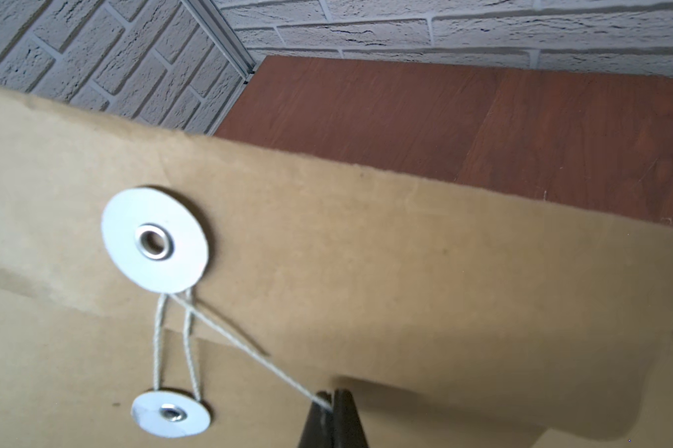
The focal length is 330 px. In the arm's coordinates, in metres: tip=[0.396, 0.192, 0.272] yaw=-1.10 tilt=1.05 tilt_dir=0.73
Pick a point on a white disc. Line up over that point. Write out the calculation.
White disc: pixel (154, 237)
Spot straight below the gripper: (456, 427)
Offset right in the picture ≈ -0.020 m
Offset up in the picture ≈ 0.029 m
Picture right, in the arm's axes = (cos(yaw), sin(yaw)) = (cos(-1.10), sin(-1.10)) = (0.454, -0.891)
Picture up, in the arm's axes = (-sin(yaw), cos(yaw)) = (0.891, 0.454)
Move = offset right × picture right + offset up × picture up = -0.020 × (0.454, -0.891) + 0.029 × (0.891, 0.454) = (0.017, 0.031) m
Goal = tip + move = (0.396, 0.192) + (0.017, 0.031) = (0.413, 0.223) m
Distance to move = √(0.017² + 0.031²) = 0.035 m
Lined up before moving (within 0.02 m)? 0.035 ≥ 0.02, so no
